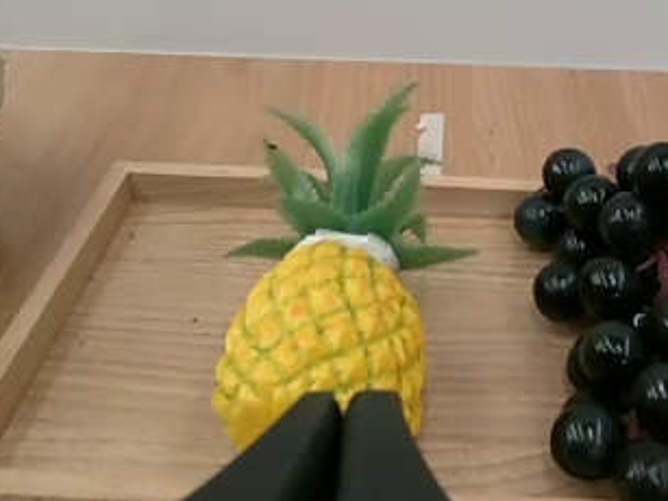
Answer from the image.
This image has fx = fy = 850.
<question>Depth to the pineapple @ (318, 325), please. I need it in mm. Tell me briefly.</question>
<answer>Its depth is about 219 mm.</answer>
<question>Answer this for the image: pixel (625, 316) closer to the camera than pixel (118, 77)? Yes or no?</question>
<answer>yes</answer>
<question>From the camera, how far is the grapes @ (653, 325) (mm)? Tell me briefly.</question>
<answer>238 mm, roughly.</answer>
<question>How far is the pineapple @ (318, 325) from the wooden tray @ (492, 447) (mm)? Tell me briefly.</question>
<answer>It comes to 75 mm.</answer>
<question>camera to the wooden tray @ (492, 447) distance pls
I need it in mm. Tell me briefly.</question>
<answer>Its depth is about 256 mm.</answer>
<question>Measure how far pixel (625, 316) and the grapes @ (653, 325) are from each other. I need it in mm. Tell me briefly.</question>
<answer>Straight line: 20 mm.</answer>
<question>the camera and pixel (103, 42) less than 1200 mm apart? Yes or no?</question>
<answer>yes</answer>
